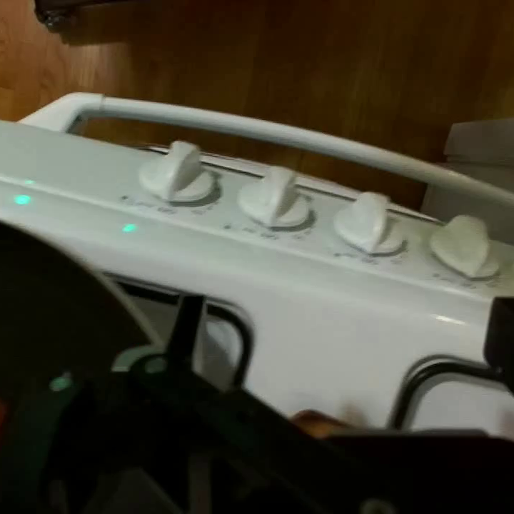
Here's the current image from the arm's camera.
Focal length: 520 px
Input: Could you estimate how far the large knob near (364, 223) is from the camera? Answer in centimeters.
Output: 35.0 centimeters
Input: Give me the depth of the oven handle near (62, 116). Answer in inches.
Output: 17.4 inches
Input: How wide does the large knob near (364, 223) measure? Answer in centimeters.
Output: 3.4 centimeters
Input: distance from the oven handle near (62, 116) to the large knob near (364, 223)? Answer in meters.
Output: 0.270 meters
